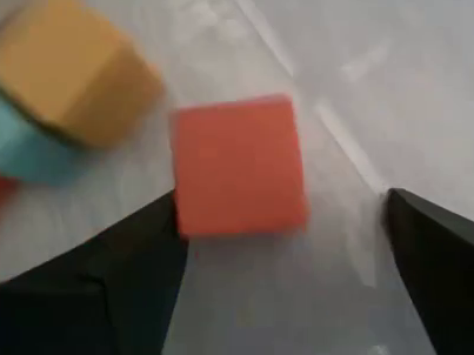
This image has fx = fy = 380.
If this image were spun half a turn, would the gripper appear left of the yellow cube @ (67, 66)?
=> Yes.
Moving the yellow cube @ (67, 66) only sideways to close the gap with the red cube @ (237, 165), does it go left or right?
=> Right.
